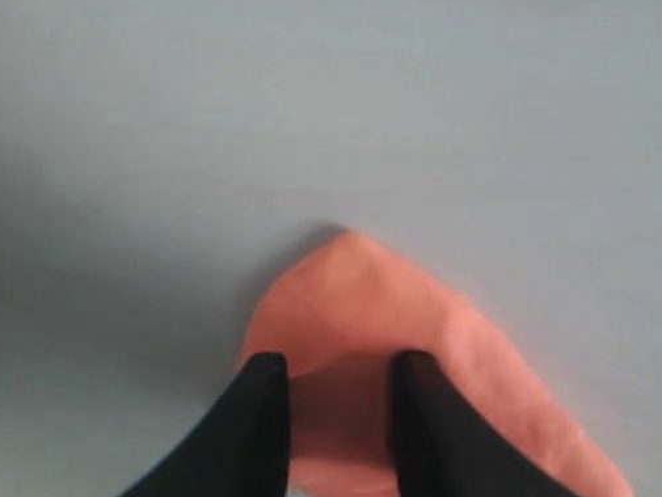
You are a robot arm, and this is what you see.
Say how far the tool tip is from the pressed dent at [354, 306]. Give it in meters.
0.021
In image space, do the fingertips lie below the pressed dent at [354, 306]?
yes
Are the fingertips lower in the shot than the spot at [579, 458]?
no
